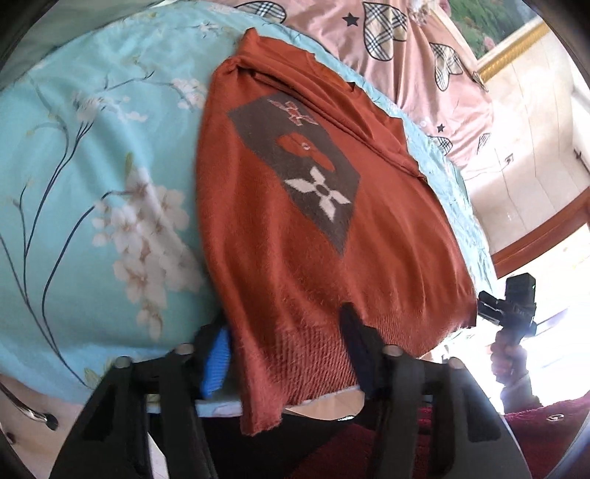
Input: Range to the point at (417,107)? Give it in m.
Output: approximately 0.608 m
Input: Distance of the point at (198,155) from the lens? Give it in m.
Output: approximately 0.134 m
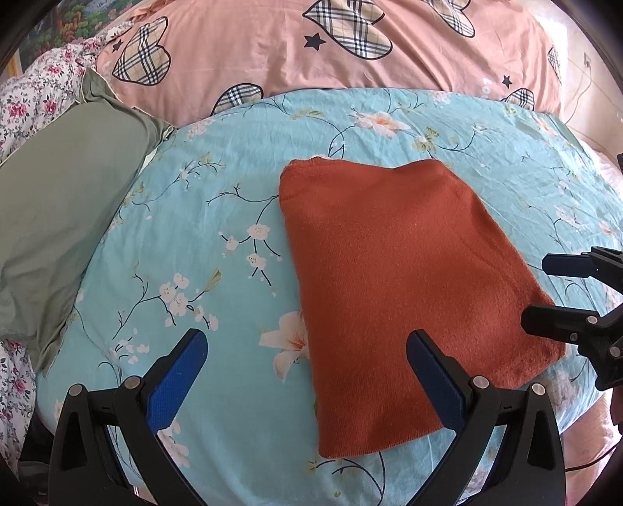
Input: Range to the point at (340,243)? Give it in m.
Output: approximately 0.197 m
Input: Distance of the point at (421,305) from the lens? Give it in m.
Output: approximately 0.163 m
